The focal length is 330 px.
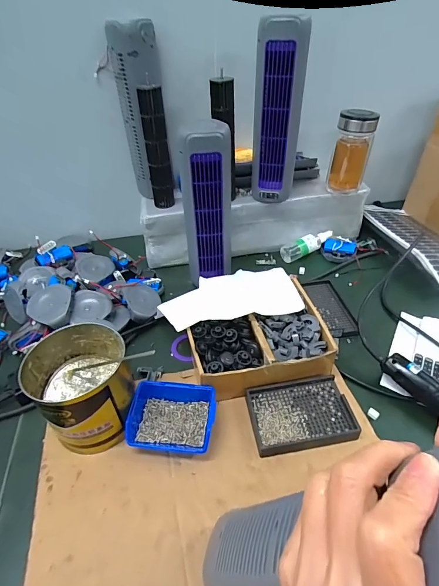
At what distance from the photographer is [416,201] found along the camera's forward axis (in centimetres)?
83.3

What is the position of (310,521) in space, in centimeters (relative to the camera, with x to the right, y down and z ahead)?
(4.3, 10.7, 15.7)

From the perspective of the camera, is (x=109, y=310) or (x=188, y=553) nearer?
(x=188, y=553)

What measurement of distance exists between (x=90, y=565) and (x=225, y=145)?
555 millimetres

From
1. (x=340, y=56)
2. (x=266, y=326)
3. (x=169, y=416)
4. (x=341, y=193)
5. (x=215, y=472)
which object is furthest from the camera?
(x=340, y=56)

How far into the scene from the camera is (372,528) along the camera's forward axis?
0.401 feet

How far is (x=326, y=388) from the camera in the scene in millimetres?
484

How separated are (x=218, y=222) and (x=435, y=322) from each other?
41.8 cm

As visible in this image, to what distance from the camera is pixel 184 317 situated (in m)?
0.516

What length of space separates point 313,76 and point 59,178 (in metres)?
1.108

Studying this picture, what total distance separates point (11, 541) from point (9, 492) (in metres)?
0.051

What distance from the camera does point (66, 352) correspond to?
0.458 m

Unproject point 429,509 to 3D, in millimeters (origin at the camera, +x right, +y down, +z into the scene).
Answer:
(80, 83, 127)

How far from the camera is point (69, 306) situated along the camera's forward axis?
21.77 inches

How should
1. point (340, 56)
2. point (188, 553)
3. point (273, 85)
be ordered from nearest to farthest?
1. point (188, 553)
2. point (273, 85)
3. point (340, 56)

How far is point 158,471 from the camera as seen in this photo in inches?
16.43

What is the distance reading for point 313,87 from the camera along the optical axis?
1.403 metres

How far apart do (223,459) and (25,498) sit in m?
0.241

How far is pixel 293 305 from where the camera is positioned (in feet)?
1.698

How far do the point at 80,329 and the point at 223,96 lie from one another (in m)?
0.464

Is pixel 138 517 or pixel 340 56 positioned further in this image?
pixel 340 56

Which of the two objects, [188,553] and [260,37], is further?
[260,37]

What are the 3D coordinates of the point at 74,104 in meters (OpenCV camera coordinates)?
(-0.392, -0.508, 0.902)
